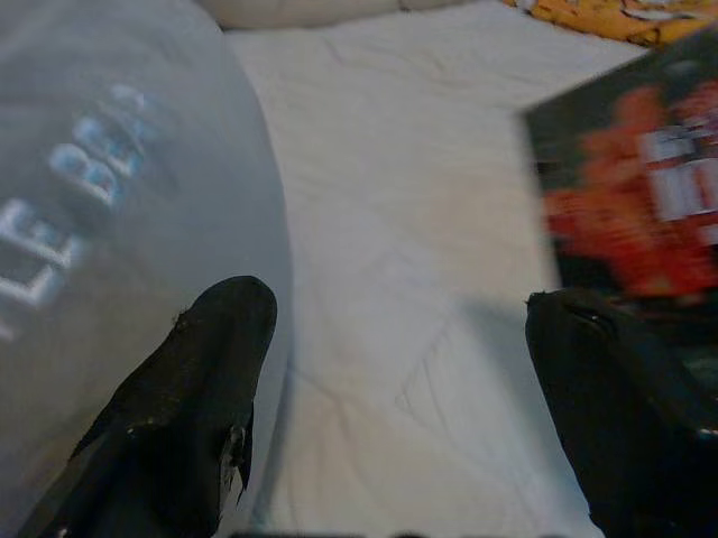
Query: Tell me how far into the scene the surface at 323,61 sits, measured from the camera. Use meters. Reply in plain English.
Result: Relative to the camera, the surface at 323,61 sits at a depth of 0.809 meters.
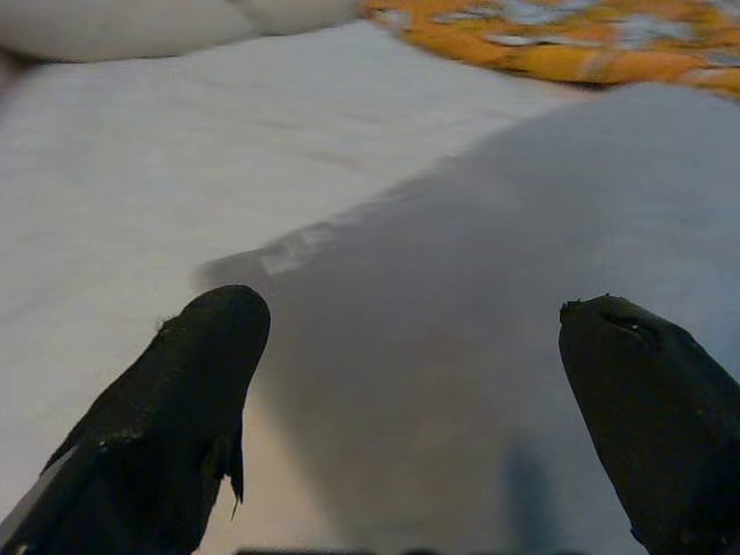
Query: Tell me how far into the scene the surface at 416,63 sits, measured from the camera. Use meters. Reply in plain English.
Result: Relative to the camera, the surface at 416,63 sits at a depth of 0.792 meters.
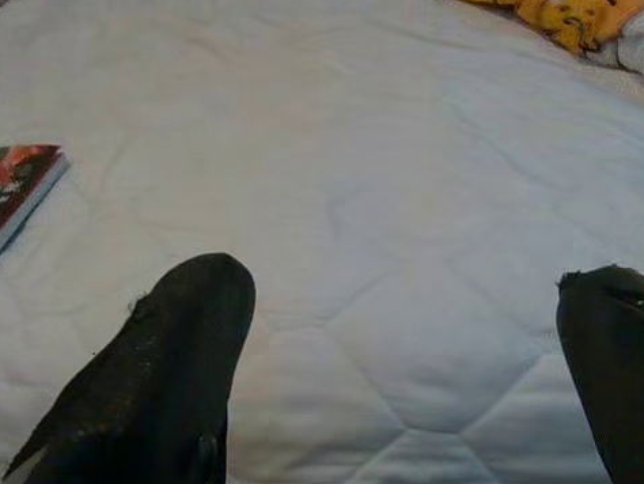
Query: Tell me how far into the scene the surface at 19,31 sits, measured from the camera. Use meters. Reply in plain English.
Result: Relative to the camera, the surface at 19,31 sits at a depth of 0.911 meters.
